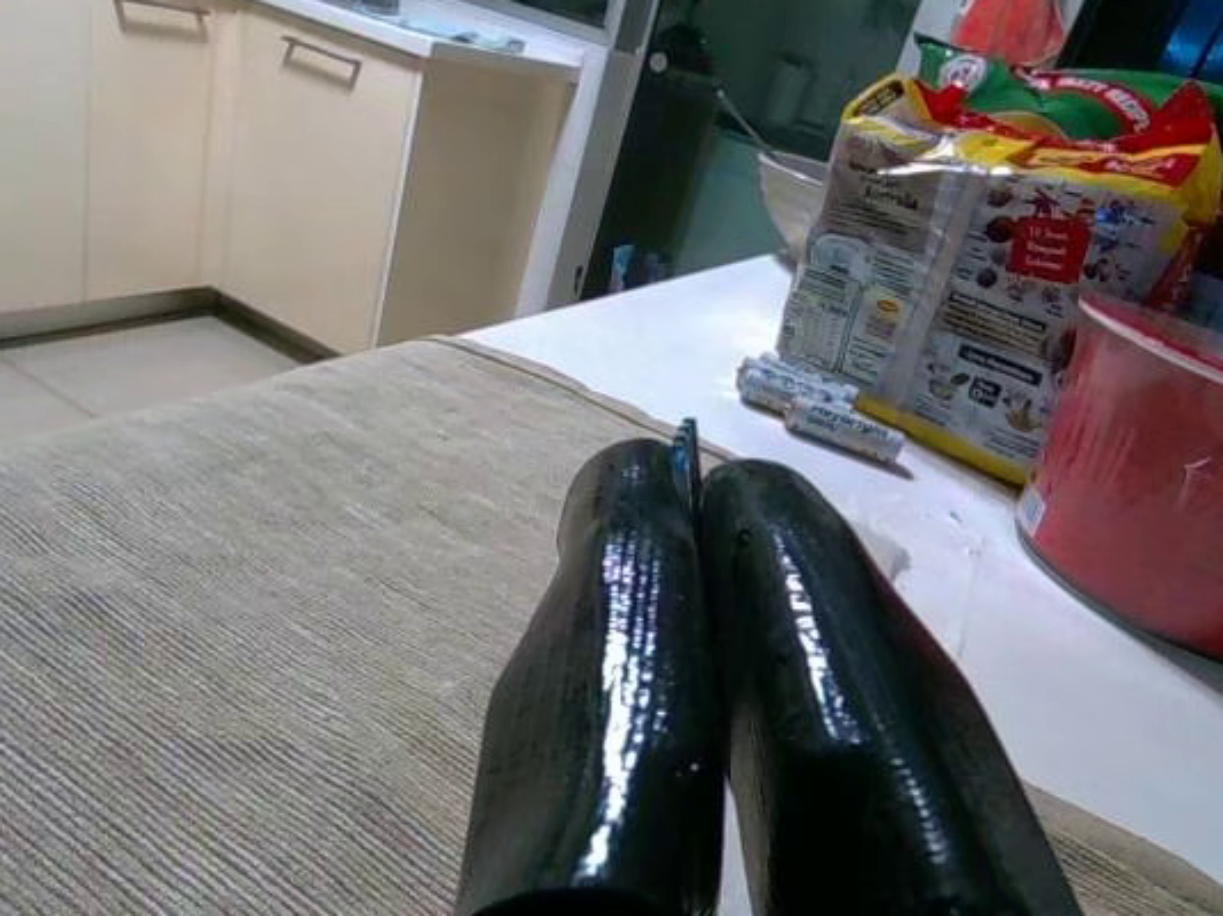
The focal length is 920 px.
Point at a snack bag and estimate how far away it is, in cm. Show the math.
Position in the image: (965, 227)
Opposite edges: (825, 200), (1172, 304)
Apparent size = √((1172 − 825)² + (304 − 200)²) = 362 px
True size ≈ 14.8 cm
Depth = focal length × true size ÷ apparent size = 920 × 14.8 ÷ 362 = 37.6 cm
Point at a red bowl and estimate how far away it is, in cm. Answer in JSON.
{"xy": [1187, 502], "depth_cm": 27.8}
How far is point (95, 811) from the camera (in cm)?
13.8
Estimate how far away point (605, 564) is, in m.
0.071
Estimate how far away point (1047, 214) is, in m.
0.358
